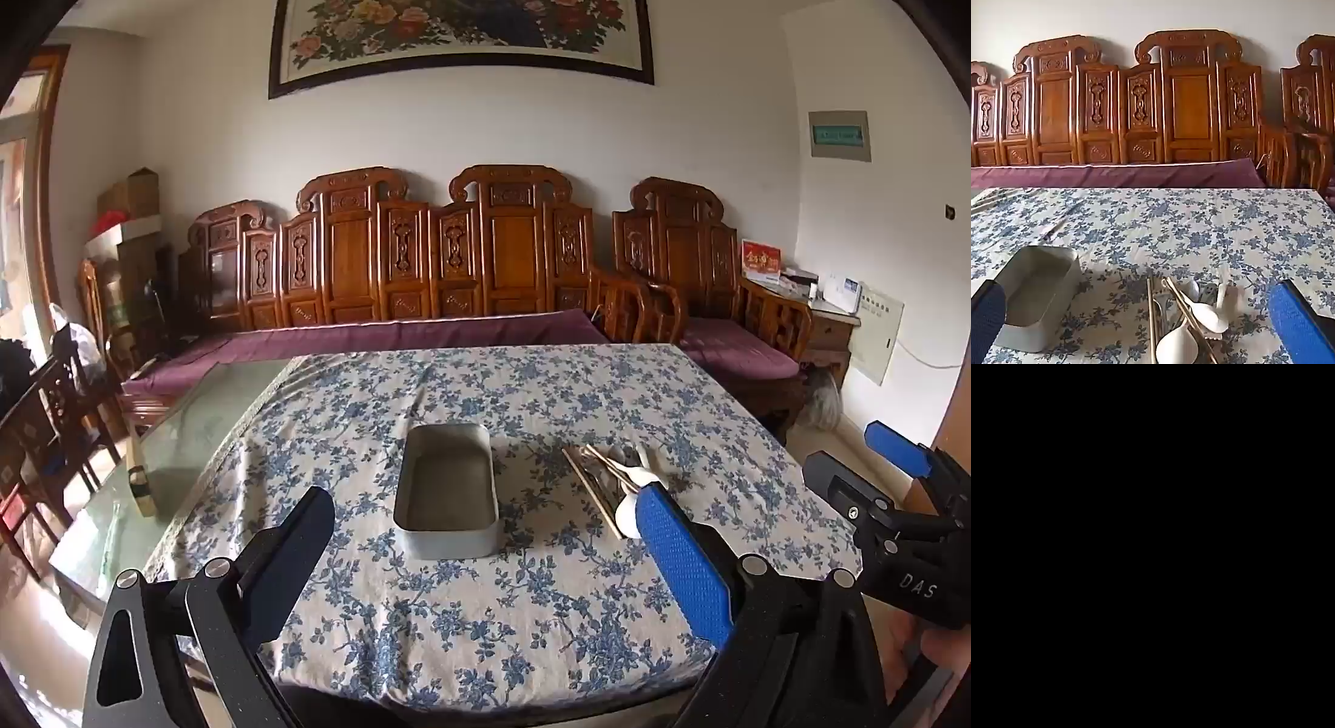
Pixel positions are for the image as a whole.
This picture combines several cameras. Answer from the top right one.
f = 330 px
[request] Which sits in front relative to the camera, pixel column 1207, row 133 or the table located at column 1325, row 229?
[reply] The closer one is the table located at column 1325, row 229.
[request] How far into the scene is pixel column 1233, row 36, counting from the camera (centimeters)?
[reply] Approximately 148.5 cm.
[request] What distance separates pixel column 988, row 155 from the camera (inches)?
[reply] Estimated at 68.5 in.
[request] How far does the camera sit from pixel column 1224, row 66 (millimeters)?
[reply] Roughly 1484 mm.
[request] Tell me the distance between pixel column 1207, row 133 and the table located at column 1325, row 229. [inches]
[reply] Looks like 36.8 in.
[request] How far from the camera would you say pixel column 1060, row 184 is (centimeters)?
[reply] 136.7 cm from the camera.
